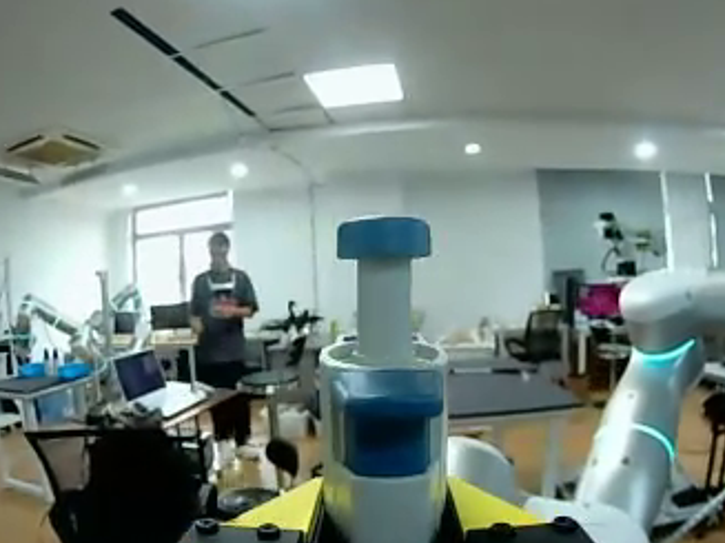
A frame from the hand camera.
At what distance from the camera does the spot at 160,120 appear? Tell me briefly. Roughly 3.35 metres from the viewpoint.
Which object has the greater depth, the spot at 597,380 or the spot at 134,377? Tell me briefly. The spot at 597,380, by depth.
What is the distance between the camera and the spot at 107,211? Tell me briefly. Close to 5.72 metres.
Tell me the distance between the spot at 220,18 and the spot at 260,138. Tell me briefly. About 1.86 metres apart.
Guess how far the spot at 260,138 is from the lens. Answer in a sentence. The camera is 3.93 metres from the spot at 260,138.
From the camera's point of view, which is nearer: the spot at 247,167 or the spot at 220,18? Answer in a sentence. That's the spot at 220,18.
